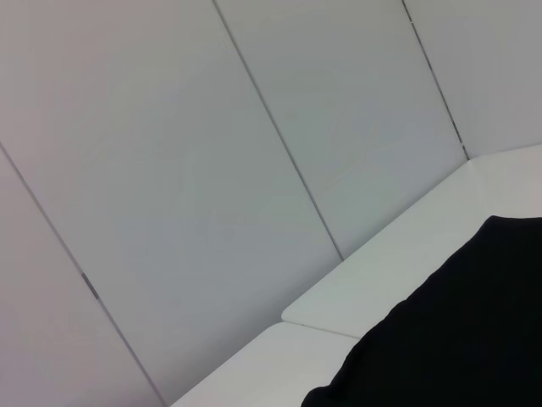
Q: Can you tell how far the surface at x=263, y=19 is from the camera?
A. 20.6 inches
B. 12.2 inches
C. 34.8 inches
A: C. 34.8 inches
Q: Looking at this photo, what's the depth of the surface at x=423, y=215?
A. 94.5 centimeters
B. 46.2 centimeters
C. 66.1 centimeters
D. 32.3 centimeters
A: A. 94.5 centimeters
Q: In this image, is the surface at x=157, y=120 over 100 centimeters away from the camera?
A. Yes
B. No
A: B. No
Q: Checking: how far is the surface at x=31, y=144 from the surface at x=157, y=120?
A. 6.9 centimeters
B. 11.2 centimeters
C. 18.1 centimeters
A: C. 18.1 centimeters
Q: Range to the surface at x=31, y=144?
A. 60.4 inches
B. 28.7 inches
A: B. 28.7 inches
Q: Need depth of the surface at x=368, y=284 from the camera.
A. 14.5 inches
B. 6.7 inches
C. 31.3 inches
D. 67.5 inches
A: C. 31.3 inches
